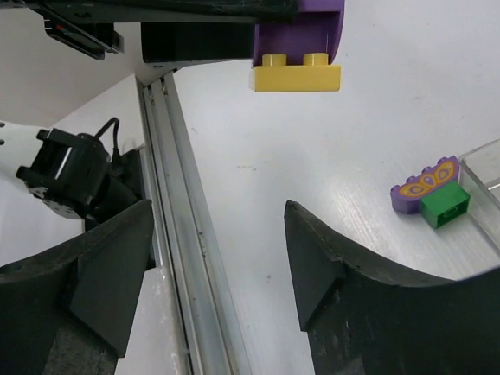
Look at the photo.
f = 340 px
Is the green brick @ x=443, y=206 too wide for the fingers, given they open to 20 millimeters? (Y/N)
Y
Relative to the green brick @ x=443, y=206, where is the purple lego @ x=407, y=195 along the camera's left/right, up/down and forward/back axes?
left 21 millimeters / up 7 millimeters / forward 17 millimeters
